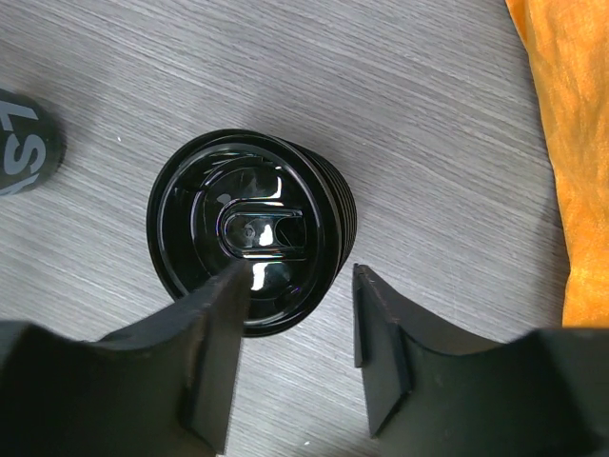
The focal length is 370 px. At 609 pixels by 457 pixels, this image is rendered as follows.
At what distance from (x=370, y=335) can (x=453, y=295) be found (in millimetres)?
160

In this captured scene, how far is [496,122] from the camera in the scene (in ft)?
0.734

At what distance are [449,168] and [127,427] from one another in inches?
8.69

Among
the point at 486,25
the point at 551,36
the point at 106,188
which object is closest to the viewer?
the point at 551,36

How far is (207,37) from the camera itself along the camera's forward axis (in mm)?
232

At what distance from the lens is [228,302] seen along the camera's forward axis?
4.34 inches

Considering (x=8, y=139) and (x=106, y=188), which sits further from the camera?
(x=106, y=188)

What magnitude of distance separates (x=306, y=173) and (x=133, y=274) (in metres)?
0.179

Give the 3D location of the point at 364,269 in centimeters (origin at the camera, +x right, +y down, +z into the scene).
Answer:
(2.1, 1.5, 13.3)

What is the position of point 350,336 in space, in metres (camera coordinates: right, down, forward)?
(0.030, 0.074, 0.254)

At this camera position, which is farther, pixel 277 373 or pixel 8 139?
pixel 277 373

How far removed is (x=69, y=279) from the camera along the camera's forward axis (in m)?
0.267

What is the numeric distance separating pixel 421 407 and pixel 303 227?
9.9cm

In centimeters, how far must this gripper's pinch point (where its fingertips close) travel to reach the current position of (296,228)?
2.0

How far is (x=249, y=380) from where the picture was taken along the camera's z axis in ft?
0.875

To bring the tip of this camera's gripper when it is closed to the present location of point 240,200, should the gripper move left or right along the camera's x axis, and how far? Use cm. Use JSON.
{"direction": "left", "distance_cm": 2.6}

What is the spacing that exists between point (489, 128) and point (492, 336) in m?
0.134

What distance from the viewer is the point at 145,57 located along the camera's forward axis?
238mm

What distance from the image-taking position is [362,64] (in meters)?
0.226

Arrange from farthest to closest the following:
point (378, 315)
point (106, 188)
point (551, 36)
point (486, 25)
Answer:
point (106, 188) > point (486, 25) > point (551, 36) > point (378, 315)

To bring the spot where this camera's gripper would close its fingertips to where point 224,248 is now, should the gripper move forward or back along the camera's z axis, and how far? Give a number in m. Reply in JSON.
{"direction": "forward", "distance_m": 0.026}

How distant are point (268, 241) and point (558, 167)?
174mm

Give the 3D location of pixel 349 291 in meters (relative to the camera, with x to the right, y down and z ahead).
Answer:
(0.029, 0.043, 0.249)

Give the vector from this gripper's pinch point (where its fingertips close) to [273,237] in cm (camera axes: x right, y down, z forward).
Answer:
(-1.2, -1.4, 1.6)

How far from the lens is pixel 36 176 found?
9.17 inches

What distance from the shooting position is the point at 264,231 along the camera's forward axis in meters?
0.167

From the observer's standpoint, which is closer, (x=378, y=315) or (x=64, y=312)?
(x=378, y=315)
